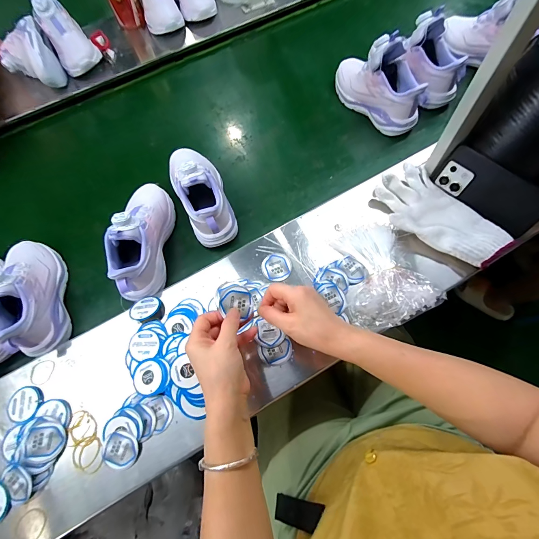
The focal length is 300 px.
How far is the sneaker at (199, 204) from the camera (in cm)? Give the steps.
Opposite edges: (181, 148), (226, 243)
Actual span across the line of sight ~ 18.9 cm
Span in pixels = sqrt((226 - 181)**2 + (243 - 148)**2) = 105 px
Depth = focal length * actual span / span in pixels = 300 * 18.9 / 105 = 54.0 cm
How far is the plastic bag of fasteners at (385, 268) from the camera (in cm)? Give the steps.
Opposite edges: (351, 227), (402, 324)
Actual span across the line of sight ~ 16.7 cm
Span in pixels = sqrt((402 - 351)**2 + (324 - 227)**2) = 110 px
Depth = focal length * actual span / span in pixels = 300 * 16.7 / 110 = 45.5 cm
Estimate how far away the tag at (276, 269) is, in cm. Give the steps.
Opposite edges: (261, 267), (291, 267)
Actual span across the line of sight ~ 5.0 cm
Span in pixels = 291 - 261 = 30 px
Depth = focal length * actual span / span in pixels = 300 * 5.0 / 30 = 50.0 cm
